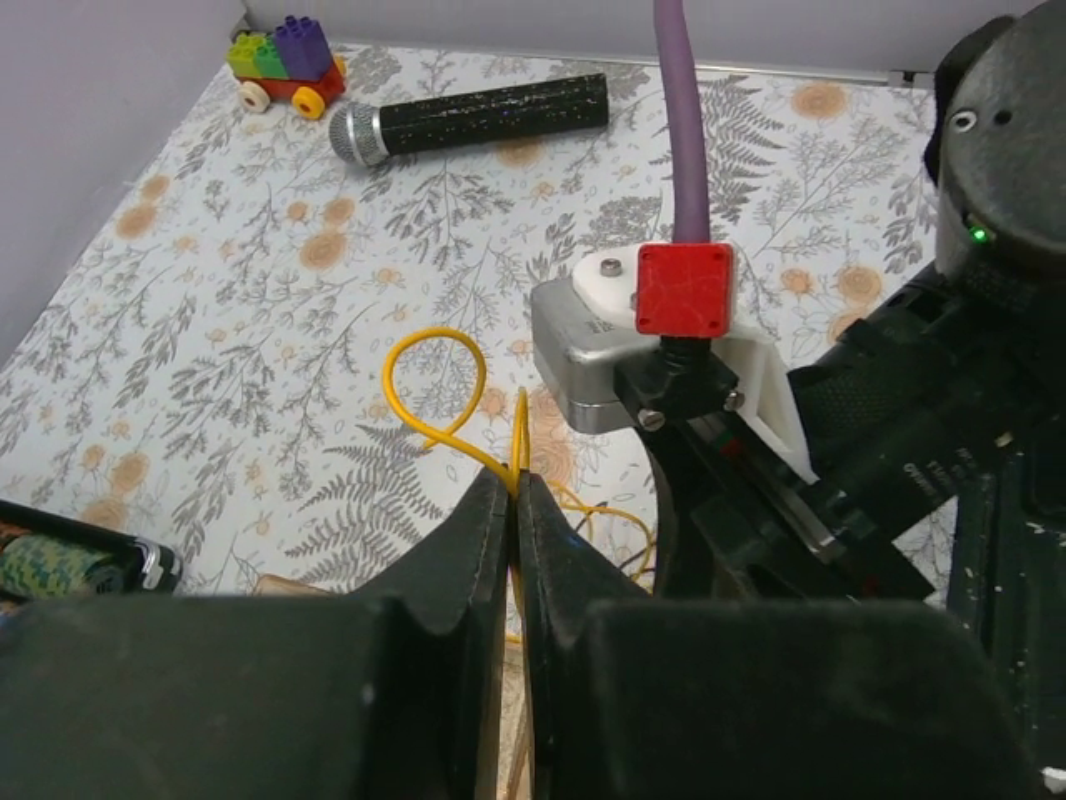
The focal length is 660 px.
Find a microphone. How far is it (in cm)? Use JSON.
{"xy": [483, 114], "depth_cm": 51.9}
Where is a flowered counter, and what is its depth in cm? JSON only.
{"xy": [200, 334], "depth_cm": 51.5}
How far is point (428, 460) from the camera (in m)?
0.431
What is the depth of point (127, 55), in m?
0.601
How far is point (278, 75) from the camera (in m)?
0.594
